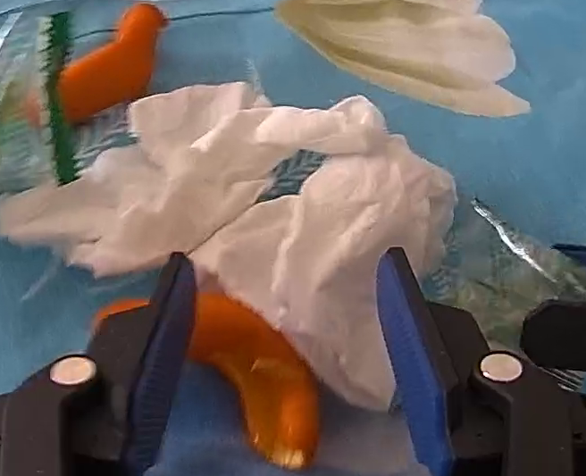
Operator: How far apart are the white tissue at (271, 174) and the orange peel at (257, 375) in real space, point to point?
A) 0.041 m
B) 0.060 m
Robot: B) 0.060 m
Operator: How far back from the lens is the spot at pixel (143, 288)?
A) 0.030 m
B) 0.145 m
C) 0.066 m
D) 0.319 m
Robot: B) 0.145 m
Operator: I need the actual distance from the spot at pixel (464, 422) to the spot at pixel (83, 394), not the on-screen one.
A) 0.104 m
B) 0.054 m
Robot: B) 0.054 m
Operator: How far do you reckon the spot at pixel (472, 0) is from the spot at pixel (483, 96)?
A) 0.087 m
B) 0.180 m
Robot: A) 0.087 m
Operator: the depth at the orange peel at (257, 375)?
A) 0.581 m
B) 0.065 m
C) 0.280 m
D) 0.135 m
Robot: D) 0.135 m
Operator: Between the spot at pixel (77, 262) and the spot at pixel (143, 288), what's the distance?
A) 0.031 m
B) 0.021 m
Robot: B) 0.021 m
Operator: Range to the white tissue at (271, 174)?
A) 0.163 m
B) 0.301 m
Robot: A) 0.163 m
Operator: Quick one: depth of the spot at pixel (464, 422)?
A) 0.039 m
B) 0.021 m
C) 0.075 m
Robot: C) 0.075 m
